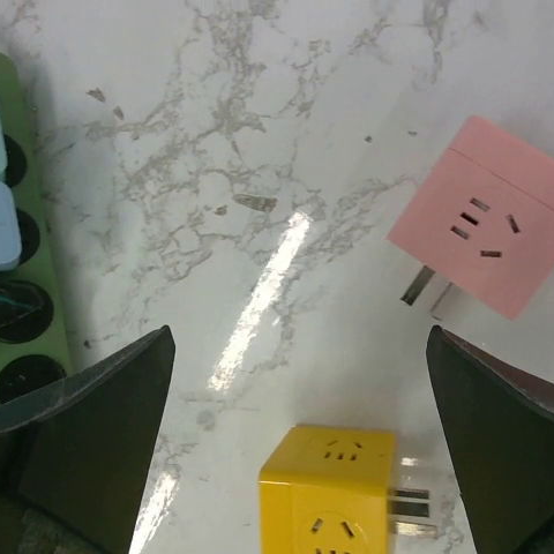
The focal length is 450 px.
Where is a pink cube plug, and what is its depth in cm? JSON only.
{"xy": [498, 219], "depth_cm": 17.2}
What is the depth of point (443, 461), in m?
0.240
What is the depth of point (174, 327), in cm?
27.7
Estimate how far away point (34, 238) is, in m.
0.271
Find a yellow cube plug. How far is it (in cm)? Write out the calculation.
Position in the image: (330, 491)
Edge pixels: (259, 489), (390, 489)
Apparent size = 390 - 259 = 131 px
Actual size ≈ 5.9 cm
Distance from the camera = focal length * actual size / apparent size = 450 * 5.9 / 131 = 20.3 cm
